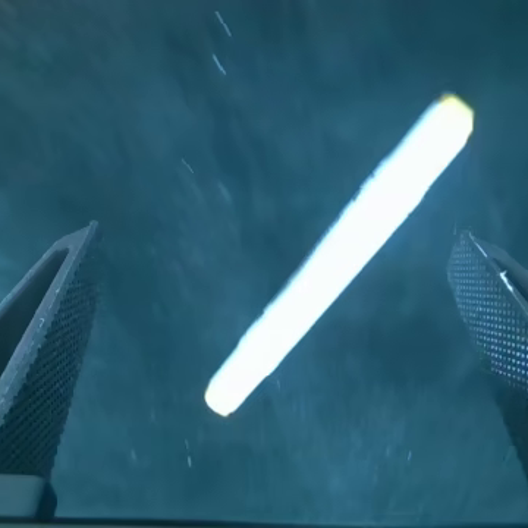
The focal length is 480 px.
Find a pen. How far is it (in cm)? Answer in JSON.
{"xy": [341, 251], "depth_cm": 18.1}
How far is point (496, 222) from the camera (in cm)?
18.4
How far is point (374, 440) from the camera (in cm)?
22.3
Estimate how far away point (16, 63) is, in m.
0.173
